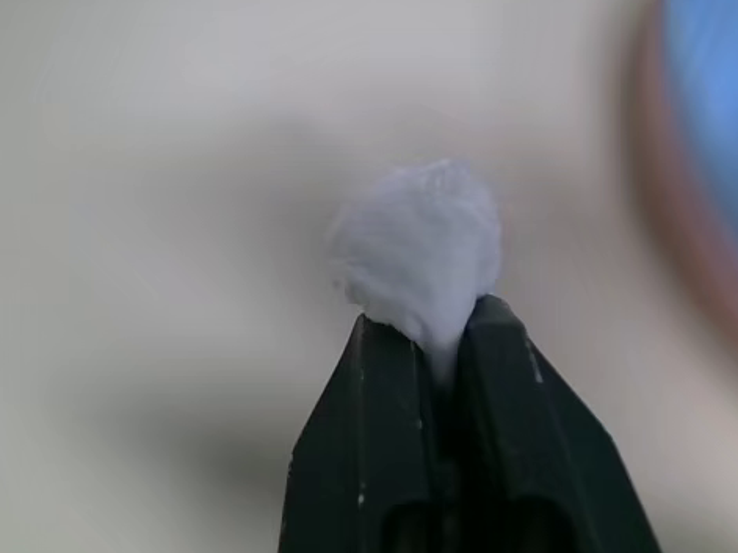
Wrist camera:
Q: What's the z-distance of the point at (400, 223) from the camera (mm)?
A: 80
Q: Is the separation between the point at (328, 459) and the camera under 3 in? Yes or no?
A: yes
